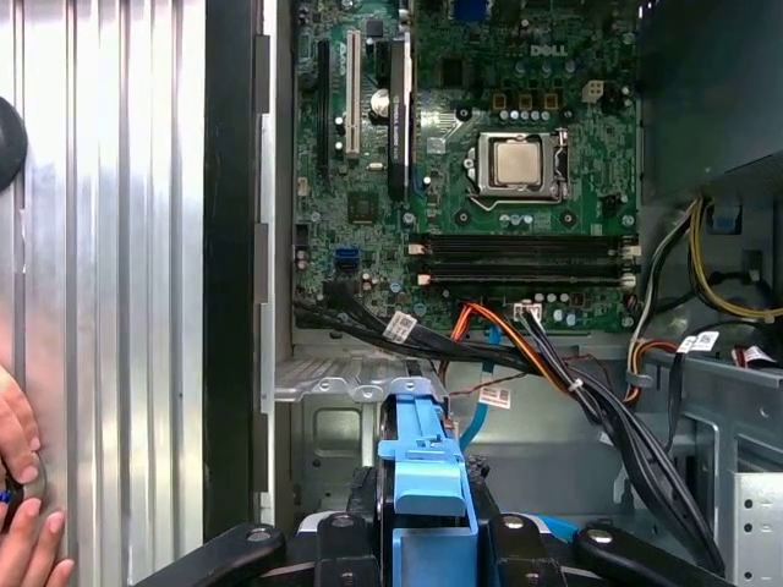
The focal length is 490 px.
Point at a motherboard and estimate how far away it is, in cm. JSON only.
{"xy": [469, 127], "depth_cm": 34.4}
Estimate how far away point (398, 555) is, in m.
0.110
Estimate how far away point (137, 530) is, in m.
0.361
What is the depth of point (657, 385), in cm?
31.5
